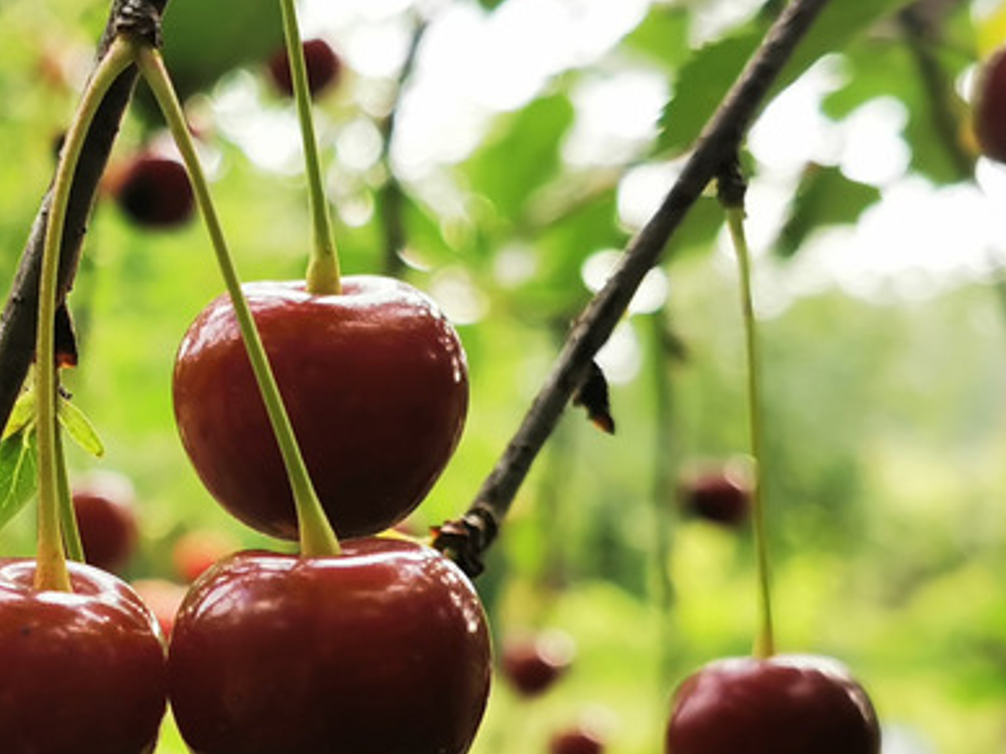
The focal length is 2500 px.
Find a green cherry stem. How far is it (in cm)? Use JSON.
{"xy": [42, 340], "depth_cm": 16.7}
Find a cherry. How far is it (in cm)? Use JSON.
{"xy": [330, 680], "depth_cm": 16.7}
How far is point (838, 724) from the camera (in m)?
0.232
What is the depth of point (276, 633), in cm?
16.7
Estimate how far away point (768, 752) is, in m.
0.230
